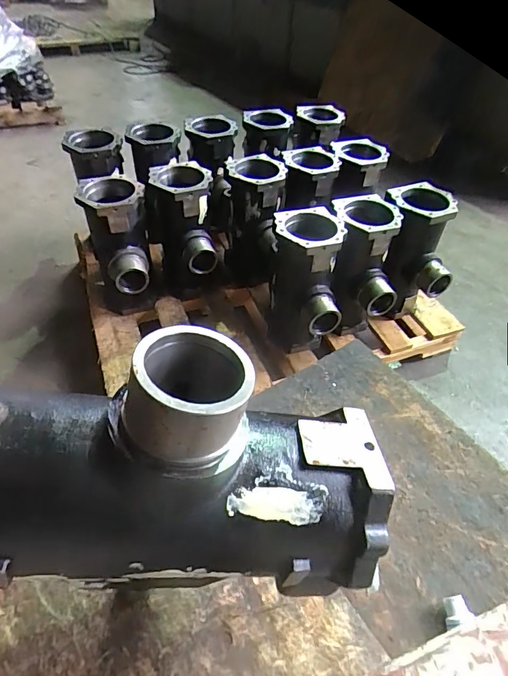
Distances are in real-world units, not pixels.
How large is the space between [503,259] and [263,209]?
0.995 m

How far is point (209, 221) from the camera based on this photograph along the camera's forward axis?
161.2 cm

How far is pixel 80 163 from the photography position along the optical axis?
140.1 centimetres

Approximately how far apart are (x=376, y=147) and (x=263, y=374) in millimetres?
773

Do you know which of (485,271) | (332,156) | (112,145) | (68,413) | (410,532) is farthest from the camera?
(485,271)

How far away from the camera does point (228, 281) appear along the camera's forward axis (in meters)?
1.555

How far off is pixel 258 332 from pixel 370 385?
850 mm

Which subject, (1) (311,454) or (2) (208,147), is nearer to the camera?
(1) (311,454)

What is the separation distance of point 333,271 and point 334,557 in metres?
0.848

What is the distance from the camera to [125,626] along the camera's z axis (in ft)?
1.846

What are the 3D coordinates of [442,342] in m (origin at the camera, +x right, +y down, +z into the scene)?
(0.631, 0.014, 1.433)

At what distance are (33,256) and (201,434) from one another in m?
1.858

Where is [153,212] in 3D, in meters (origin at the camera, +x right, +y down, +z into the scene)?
(-0.319, -0.397, 1.357)

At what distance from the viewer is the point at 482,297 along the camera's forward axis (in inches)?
67.17

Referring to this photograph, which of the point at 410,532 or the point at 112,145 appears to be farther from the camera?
the point at 112,145

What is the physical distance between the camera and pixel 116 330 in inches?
55.43

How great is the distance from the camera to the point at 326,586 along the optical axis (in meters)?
0.458

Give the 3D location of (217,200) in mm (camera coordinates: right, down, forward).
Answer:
(-130, -484, 1511)

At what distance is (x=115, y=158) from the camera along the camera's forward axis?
1.432 metres

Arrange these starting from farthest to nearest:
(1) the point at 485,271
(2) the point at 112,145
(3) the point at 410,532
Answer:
(1) the point at 485,271 > (2) the point at 112,145 > (3) the point at 410,532

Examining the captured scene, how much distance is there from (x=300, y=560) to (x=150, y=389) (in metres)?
0.227

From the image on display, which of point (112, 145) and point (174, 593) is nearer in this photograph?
point (174, 593)

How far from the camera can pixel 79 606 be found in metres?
0.574
